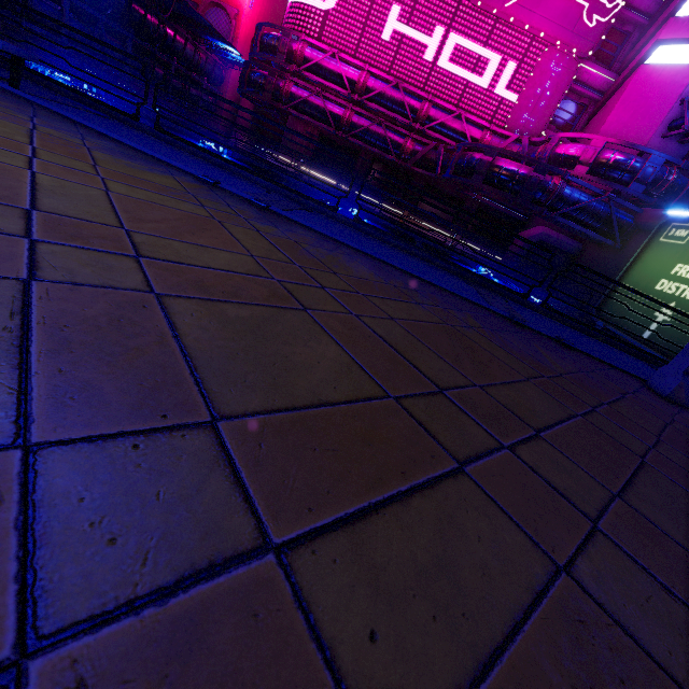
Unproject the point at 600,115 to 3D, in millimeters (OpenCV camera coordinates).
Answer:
(18474, -16529, 24891)

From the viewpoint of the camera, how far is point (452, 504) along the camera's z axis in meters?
1.21

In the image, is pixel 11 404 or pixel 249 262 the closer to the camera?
pixel 11 404

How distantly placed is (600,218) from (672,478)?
72.0 feet

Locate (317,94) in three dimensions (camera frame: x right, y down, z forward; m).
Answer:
(-2.18, -19.87, 27.34)

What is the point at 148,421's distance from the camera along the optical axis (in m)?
1.00

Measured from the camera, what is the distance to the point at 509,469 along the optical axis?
155 centimetres

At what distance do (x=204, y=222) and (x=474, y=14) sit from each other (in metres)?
32.0

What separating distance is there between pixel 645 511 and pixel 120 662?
7.28ft

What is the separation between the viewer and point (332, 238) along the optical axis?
5039mm

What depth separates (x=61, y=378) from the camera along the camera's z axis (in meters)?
1.01

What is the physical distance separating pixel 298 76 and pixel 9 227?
32.8 meters

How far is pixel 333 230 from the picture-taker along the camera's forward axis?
6.69 meters

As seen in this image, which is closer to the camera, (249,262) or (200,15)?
(249,262)

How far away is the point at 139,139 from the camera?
6.91m

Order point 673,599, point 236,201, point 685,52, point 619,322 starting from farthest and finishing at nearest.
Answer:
point 685,52 > point 619,322 > point 236,201 > point 673,599

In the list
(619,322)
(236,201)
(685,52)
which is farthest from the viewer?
(685,52)

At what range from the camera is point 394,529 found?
3.33ft

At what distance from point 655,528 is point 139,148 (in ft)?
22.0

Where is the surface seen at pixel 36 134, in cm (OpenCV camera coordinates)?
(-306, -209, 342)

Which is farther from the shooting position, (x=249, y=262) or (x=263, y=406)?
(x=249, y=262)

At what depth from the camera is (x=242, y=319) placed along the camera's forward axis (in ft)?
5.83

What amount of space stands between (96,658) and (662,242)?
22.2m
